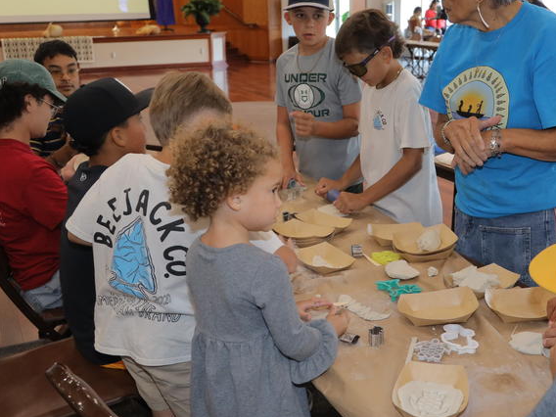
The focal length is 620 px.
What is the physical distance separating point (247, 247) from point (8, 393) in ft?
3.65

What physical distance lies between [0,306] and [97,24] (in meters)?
10.8

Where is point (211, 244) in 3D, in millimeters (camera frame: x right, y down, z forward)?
(-127, 69, 1264)

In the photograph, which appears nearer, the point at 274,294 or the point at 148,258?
the point at 274,294

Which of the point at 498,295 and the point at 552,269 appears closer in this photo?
the point at 552,269

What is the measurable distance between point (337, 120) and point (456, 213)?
0.81m

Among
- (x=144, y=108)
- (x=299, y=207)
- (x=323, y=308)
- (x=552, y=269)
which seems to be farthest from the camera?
(x=299, y=207)

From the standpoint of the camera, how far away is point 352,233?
211cm

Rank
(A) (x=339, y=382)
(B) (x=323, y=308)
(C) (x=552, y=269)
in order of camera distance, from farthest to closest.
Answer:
1. (B) (x=323, y=308)
2. (A) (x=339, y=382)
3. (C) (x=552, y=269)

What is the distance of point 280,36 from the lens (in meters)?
14.8

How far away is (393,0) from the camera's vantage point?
1516 centimetres

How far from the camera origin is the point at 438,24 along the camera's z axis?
13.1 m

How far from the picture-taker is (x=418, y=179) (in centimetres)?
225

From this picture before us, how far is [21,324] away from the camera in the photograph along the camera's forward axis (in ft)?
11.3

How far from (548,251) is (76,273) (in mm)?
1314

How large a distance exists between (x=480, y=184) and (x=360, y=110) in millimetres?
852

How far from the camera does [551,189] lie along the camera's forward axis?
173 centimetres

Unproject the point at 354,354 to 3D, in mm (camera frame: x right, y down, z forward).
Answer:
(172, 322, 1381)

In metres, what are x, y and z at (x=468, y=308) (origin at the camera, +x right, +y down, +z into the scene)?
(0.46, 0.24, 1.47)

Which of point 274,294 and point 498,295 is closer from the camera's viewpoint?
point 274,294

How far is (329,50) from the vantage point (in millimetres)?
2727

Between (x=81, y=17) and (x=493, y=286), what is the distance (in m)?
12.9

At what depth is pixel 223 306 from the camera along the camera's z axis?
1.23 meters
